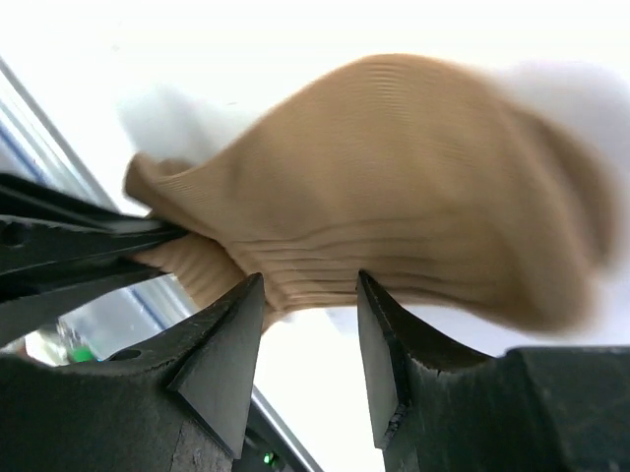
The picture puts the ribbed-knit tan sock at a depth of 110 mm.
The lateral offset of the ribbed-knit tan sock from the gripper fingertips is 27 mm right.
